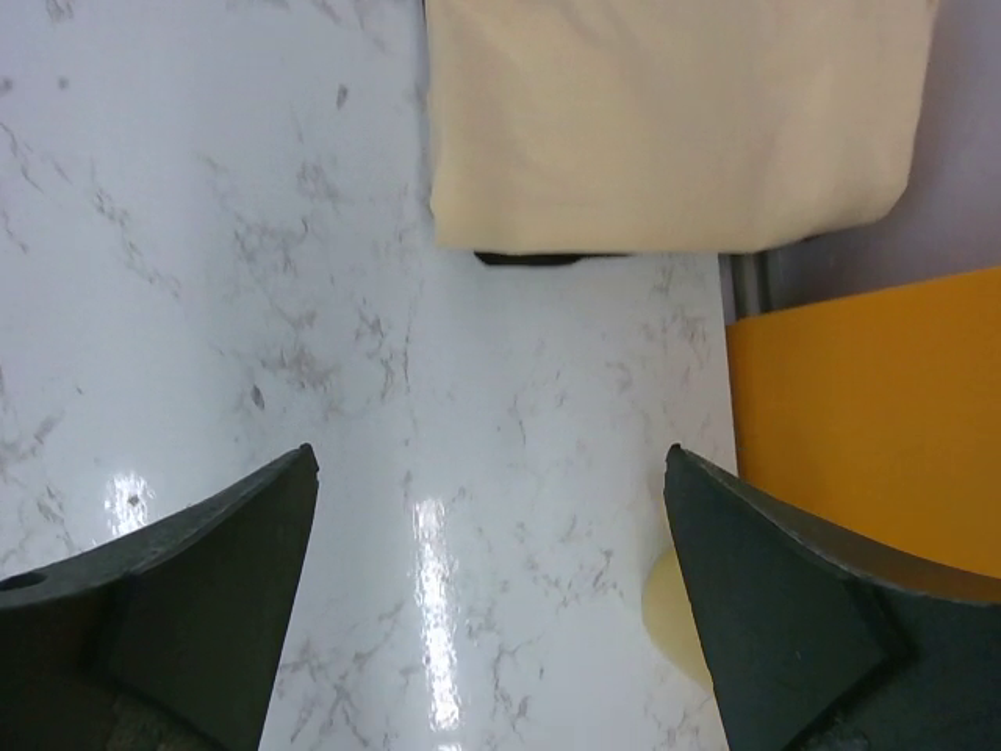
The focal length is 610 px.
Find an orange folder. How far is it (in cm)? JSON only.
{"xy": [861, 423], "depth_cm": 29.3}
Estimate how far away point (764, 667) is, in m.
0.09
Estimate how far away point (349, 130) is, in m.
0.34
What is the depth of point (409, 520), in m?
0.34
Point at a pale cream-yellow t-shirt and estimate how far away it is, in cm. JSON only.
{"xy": [657, 125], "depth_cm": 30.1}
